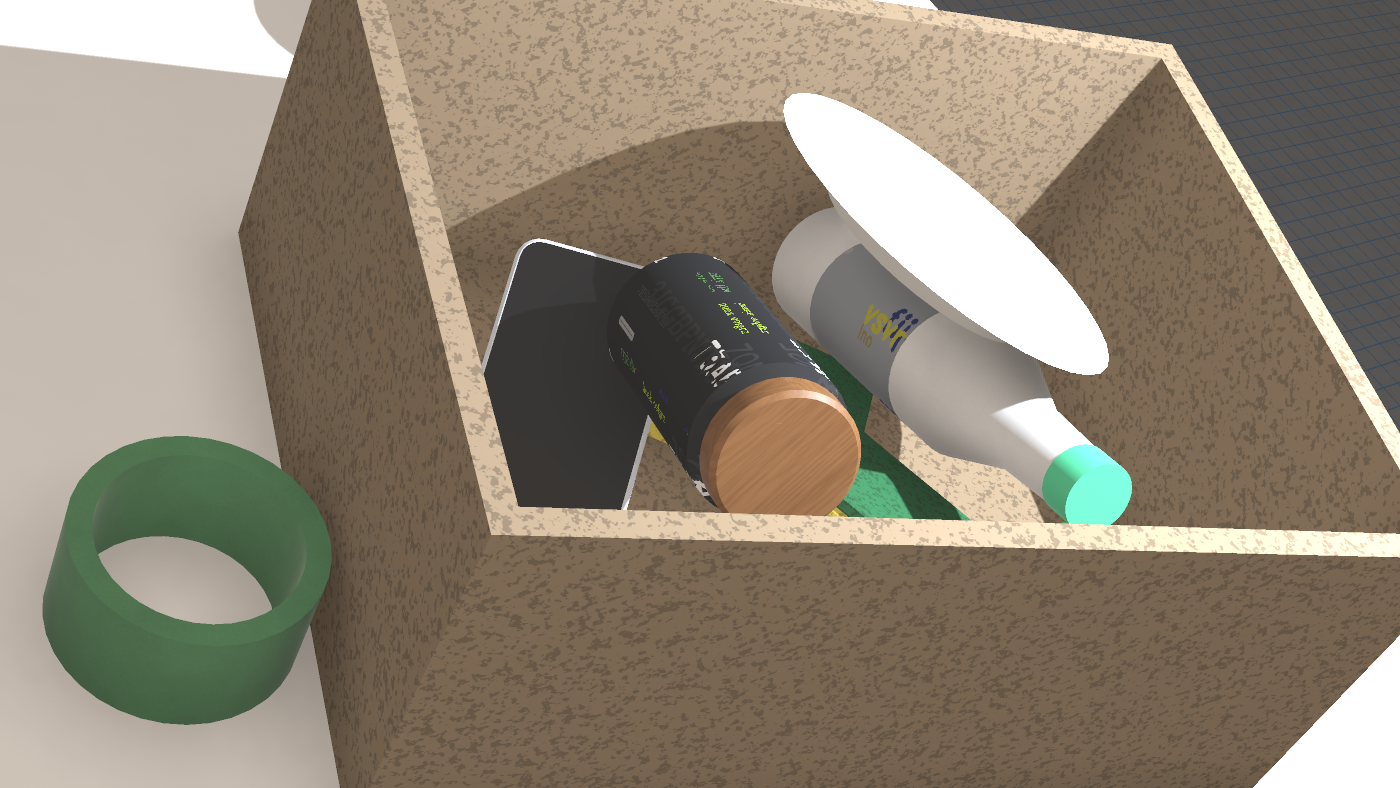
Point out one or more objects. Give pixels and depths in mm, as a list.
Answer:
- bottle (941, 373): 916 mm

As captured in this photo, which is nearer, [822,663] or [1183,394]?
[822,663]

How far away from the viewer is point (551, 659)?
29.13 inches

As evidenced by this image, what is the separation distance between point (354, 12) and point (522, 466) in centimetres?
18.8

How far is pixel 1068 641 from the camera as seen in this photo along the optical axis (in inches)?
32.32

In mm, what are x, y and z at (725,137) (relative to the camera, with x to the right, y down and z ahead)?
(11, -114, 991)

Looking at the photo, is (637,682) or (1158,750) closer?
(637,682)

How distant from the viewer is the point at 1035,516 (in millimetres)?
1037

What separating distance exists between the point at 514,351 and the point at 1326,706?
36.3 centimetres

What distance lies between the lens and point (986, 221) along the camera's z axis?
3.249 feet

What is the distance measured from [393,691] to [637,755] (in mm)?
99

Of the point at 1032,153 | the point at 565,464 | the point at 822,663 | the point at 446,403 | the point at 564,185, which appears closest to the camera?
the point at 446,403

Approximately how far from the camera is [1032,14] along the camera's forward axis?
3077 mm

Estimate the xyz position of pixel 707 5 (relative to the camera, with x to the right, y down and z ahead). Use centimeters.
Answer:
(0.3, -16.1, 92.8)

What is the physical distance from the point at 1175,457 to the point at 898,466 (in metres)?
0.141

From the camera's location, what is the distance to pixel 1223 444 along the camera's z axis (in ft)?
3.188

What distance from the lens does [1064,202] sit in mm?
1086

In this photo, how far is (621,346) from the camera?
86.1 cm
